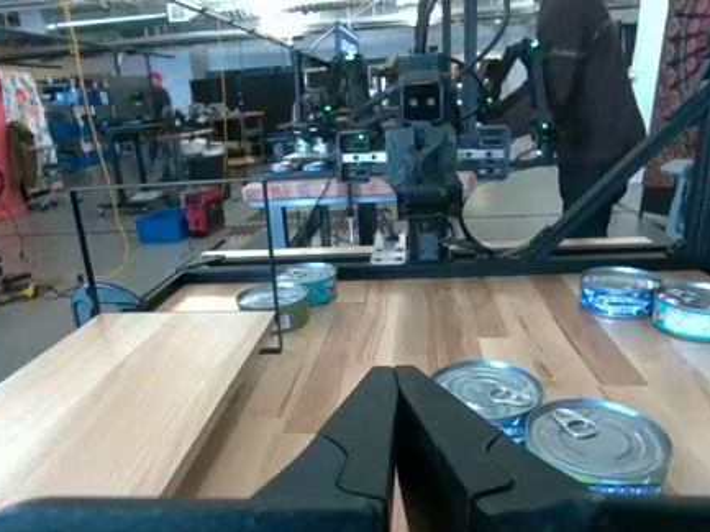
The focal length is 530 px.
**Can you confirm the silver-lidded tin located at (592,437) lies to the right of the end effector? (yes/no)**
Yes

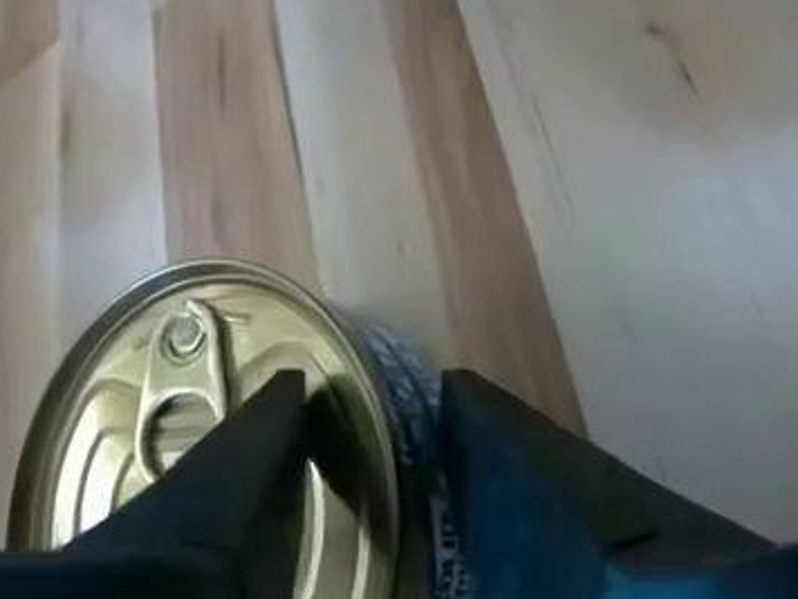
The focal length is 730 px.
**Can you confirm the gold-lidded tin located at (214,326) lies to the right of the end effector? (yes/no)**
No

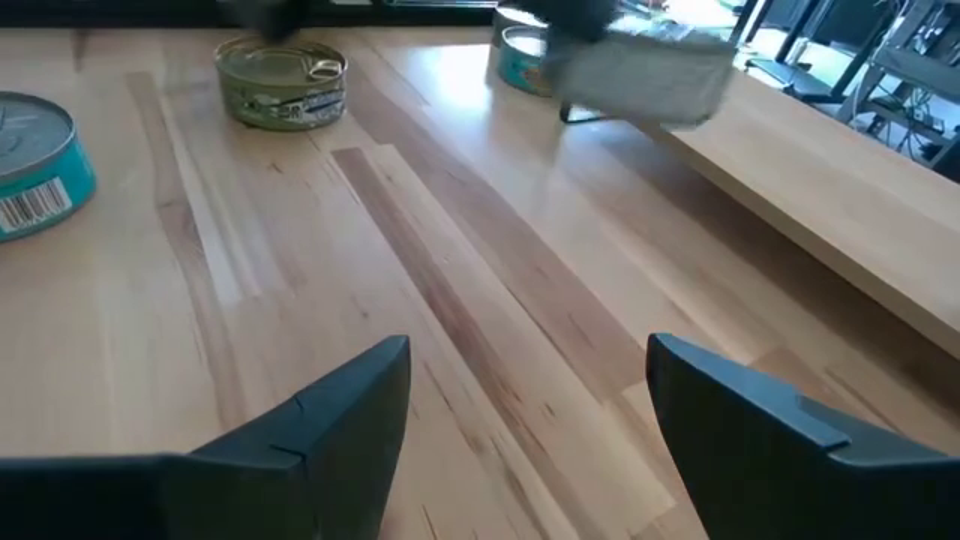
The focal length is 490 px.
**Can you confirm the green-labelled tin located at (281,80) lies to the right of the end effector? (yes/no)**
No

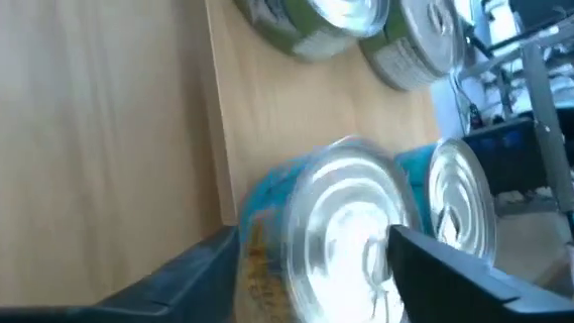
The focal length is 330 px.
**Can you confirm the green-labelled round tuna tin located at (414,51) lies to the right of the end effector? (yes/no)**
Yes

